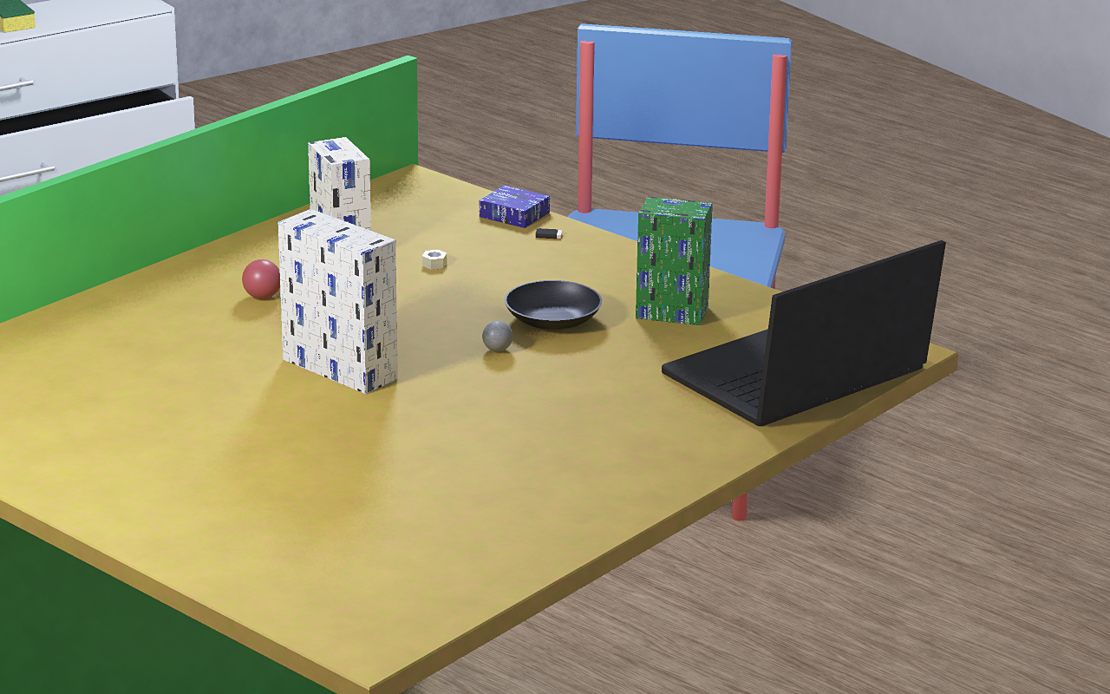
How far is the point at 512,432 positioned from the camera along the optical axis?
11.239ft

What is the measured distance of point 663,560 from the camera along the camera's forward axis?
16.475 ft

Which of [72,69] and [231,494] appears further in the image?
[72,69]

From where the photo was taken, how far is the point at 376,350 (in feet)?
11.519

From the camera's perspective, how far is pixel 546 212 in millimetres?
4086

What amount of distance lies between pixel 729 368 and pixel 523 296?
35.3 centimetres

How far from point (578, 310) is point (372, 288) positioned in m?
0.396

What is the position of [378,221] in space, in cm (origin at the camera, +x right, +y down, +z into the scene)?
(-27.0, -19.1, 405.5)

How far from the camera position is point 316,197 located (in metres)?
3.910

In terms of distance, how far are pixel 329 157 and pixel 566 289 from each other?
0.400 metres

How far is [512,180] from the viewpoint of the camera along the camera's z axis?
676.0 centimetres

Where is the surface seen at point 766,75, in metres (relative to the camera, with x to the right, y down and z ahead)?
(0.413, -0.530, 5.186)

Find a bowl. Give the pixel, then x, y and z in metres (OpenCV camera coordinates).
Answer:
(552, 304), at (-0.003, -0.061, 3.774)

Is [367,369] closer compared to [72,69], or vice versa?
[367,369]

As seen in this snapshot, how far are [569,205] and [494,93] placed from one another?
2.730ft

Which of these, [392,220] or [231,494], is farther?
[392,220]

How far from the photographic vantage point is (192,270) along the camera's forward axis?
3.881 metres

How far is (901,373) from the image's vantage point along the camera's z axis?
3.584m

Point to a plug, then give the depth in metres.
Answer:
(548,233), 4.000 metres
